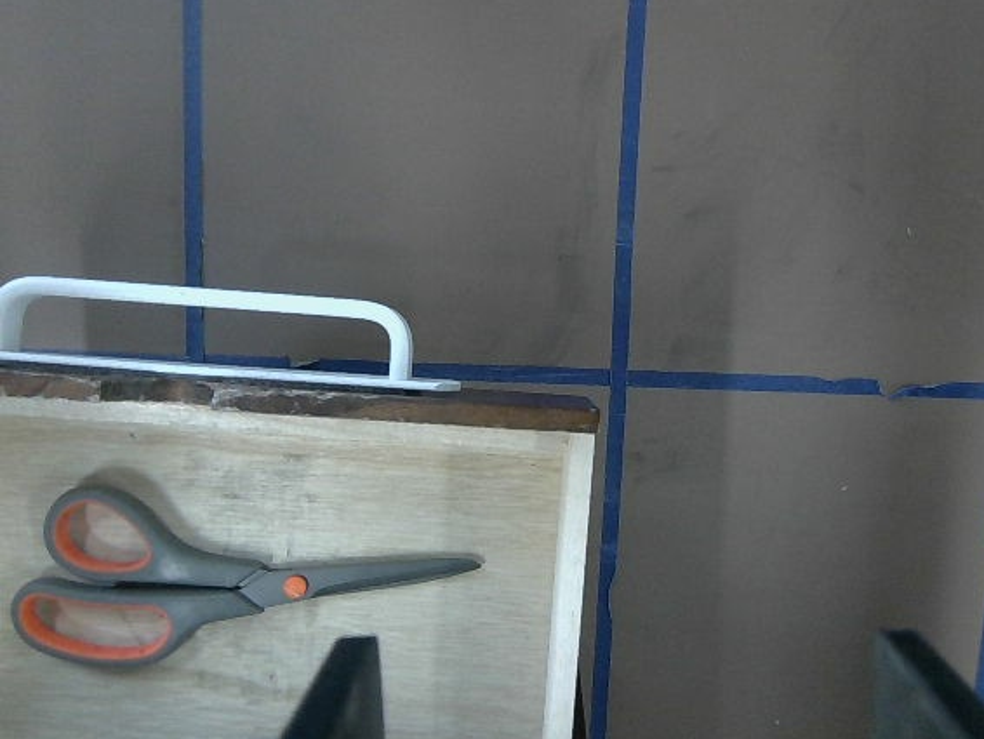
Which way to the blade located at (280, 586) from the tool tip, left or right? -> left
Which way to the white handle located at (18, 292) from the tool tip, left or right? -> left
How far forward until the jaws are level with the white handle located at (18, 292)? [millimeters] Leave out the unit. -> 163
what's the forward distance to the blade located at (280, 586) from the fingertips along the gripper's pointing direction
[millimeters] Leave out the unit. -> 189
